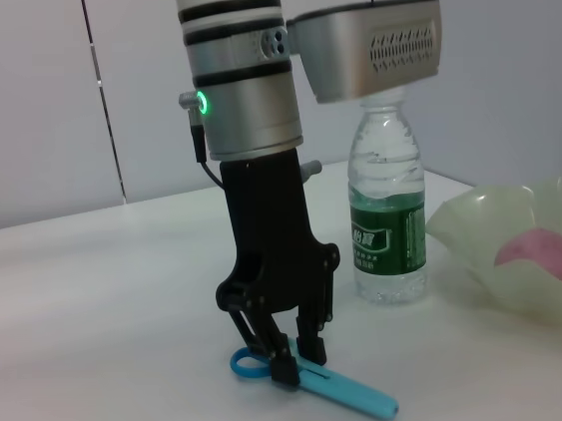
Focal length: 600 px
The depth of the spot at pixel (66, 376) is 43.6 cm.
The distance separating the bottle at (387, 226) and the fruit plate at (458, 226) is roughly 9.8 cm.
The vector from the scissors at (352, 396) to the spot at pixel (295, 334) has a length of 9.6 cm.
From the spot at pixel (424, 90) to the spot at pixel (148, 259) it is 43.2 cm.
